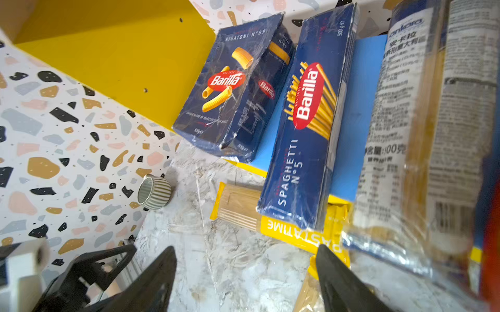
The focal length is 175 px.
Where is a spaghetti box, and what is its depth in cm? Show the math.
Location: (305, 129)
Opposite edges: (281, 109), (341, 119)
Size in pixels = sqrt((341 - 281)^2 + (119 - 109)^2) = 61 px
True size: about 7.3 cm
Depth = focal length * true size / size in pixels = 175 * 7.3 / 61 = 20.9 cm
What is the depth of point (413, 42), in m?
0.168
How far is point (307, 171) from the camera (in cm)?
17.7
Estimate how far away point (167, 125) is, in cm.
31.1
